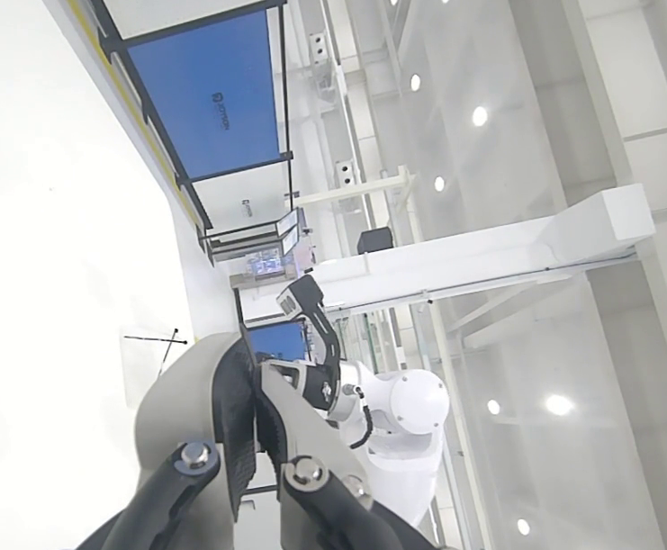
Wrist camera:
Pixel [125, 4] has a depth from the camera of 2.11 m.
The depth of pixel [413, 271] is 4.11 m.
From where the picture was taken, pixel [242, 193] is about 3.82 m away.
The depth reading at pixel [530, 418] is 4.25 m.
